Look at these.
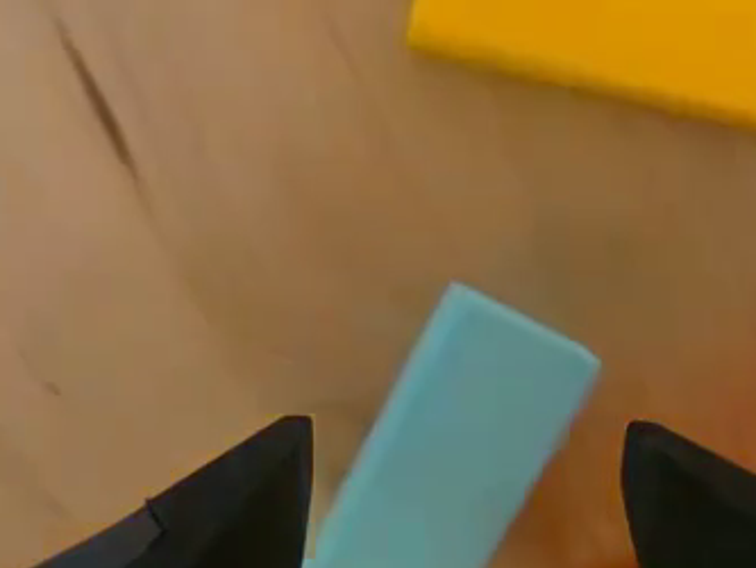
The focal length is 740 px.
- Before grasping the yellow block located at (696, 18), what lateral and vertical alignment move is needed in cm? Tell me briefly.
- You'd go 4.1 centimeters to the right and 6.1 centimeters up.
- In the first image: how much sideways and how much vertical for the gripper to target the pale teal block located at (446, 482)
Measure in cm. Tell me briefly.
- The move is 0.0 centimeters to the left and 2.5 centimeters down.
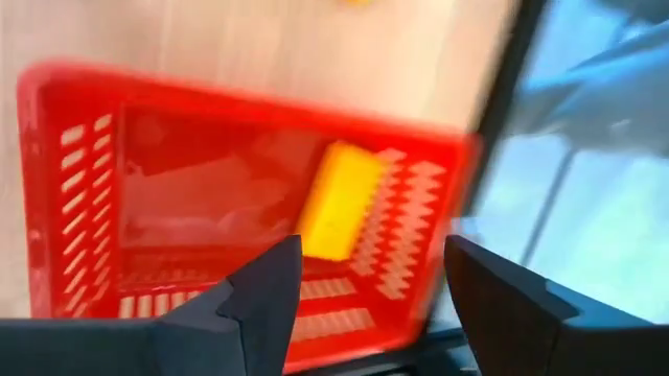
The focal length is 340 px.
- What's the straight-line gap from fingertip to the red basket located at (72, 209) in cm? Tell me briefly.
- About 9.8 centimeters straight-line.
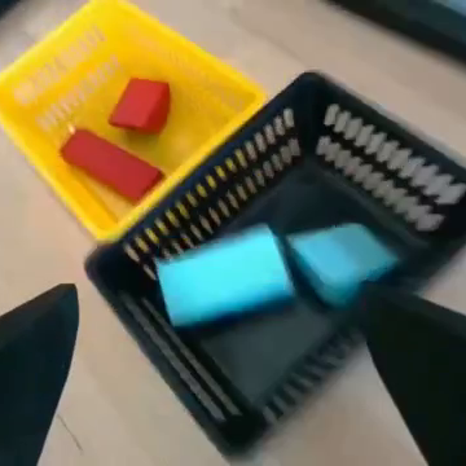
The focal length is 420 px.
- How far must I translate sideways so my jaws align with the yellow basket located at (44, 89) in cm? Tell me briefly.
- My estimate is 10.0 centimeters to the left.
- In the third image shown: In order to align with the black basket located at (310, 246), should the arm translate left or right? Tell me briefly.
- Right.
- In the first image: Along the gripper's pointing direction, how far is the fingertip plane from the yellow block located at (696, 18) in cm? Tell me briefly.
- Around 3.8 centimeters to go.
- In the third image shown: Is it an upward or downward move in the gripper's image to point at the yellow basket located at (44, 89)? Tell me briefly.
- Should be up.
